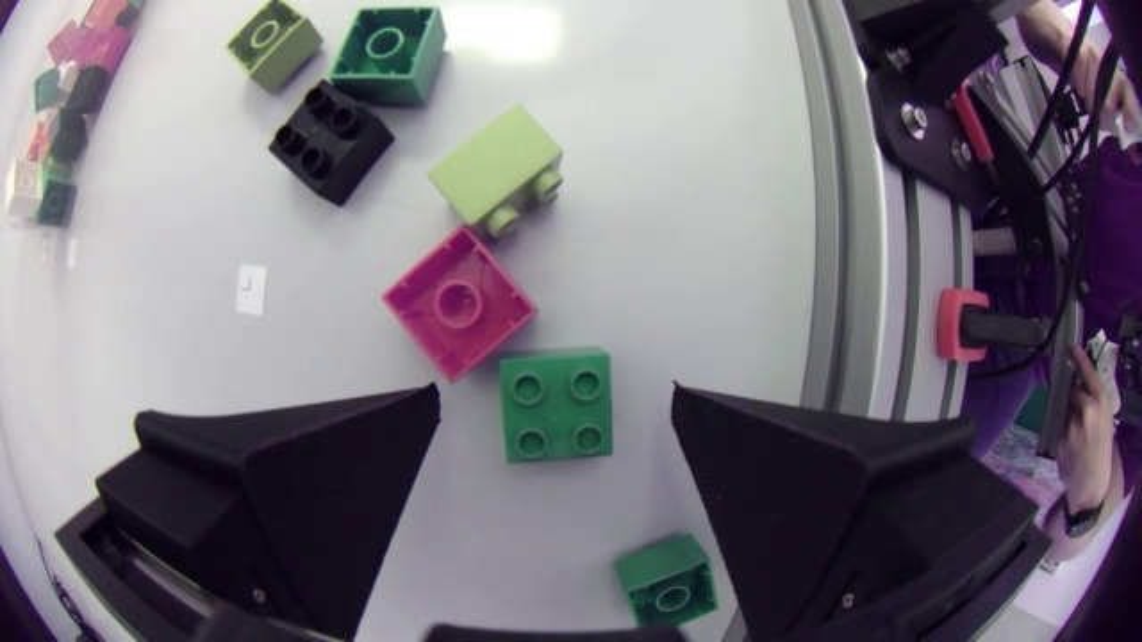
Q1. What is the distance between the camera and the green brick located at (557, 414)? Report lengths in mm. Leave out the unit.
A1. 111

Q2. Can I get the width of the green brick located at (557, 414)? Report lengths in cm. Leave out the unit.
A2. 3

